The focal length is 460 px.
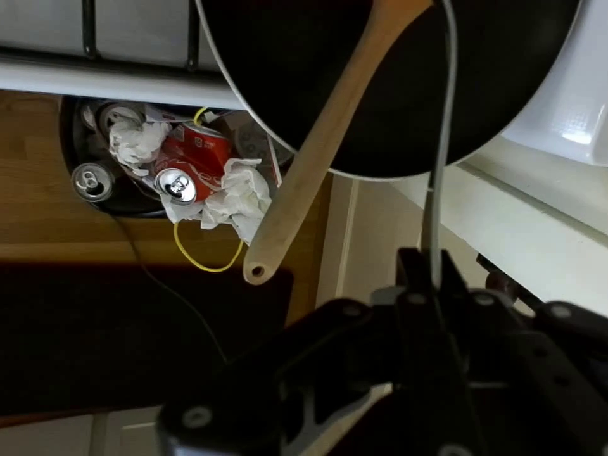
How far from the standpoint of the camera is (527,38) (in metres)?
0.337

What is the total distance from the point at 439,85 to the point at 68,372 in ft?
5.066

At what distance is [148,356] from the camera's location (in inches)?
62.72

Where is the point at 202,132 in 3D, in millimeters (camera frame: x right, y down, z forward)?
(-136, -130, 643)

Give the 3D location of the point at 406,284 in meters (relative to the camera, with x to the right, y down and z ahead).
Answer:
(0.031, 0.017, 0.138)

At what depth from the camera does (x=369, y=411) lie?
90 mm

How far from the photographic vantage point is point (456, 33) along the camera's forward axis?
346 mm

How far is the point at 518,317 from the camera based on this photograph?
0.384 feet

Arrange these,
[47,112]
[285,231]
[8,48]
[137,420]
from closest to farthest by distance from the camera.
[285,231]
[8,48]
[47,112]
[137,420]

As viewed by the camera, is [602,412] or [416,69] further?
[416,69]

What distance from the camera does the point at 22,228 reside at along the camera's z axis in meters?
1.311

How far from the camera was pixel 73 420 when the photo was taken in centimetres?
159.7

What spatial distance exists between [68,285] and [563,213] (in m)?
1.351

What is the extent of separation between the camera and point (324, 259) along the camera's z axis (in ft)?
5.773

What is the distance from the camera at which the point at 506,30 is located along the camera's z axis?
342 mm

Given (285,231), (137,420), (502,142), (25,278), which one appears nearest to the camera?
(285,231)

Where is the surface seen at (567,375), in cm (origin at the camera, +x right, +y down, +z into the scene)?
(5.1, 2.9, 8.6)

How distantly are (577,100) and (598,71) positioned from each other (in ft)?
0.078

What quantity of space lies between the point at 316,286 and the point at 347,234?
11.60 inches

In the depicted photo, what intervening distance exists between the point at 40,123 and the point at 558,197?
3.901 feet

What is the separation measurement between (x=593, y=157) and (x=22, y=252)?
141.0 centimetres

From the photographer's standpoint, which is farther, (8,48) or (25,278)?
(25,278)

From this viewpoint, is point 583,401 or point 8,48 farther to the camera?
point 8,48
